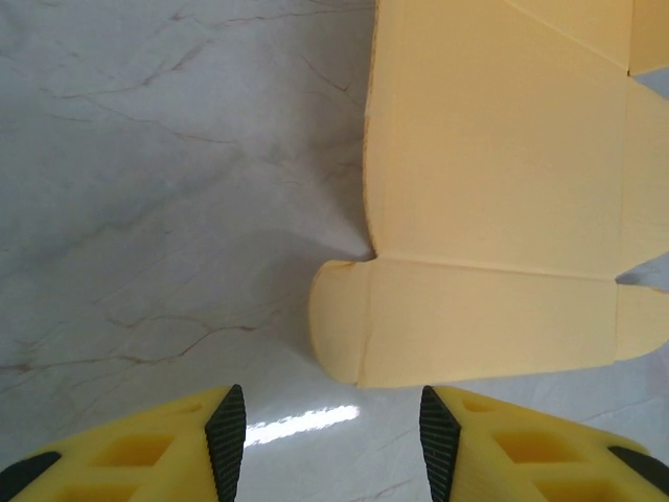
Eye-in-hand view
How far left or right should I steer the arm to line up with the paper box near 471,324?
Right: 5.2 centimetres.
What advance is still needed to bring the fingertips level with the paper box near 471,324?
Approx. 5.6 centimetres.
